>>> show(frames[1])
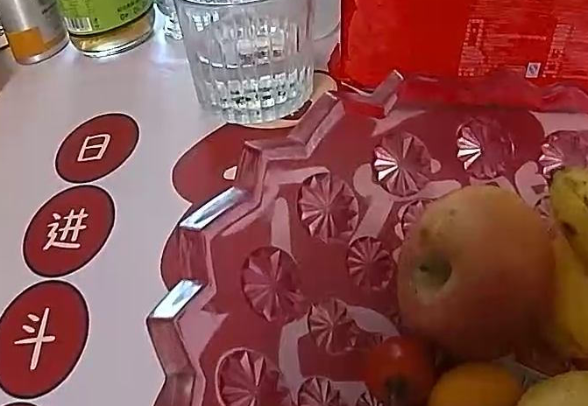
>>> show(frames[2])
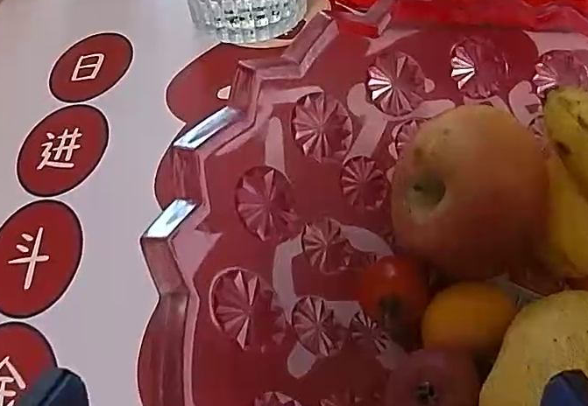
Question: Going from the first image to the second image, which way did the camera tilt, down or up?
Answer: down

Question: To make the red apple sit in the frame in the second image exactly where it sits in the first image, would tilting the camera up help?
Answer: yes

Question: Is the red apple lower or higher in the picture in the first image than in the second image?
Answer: lower

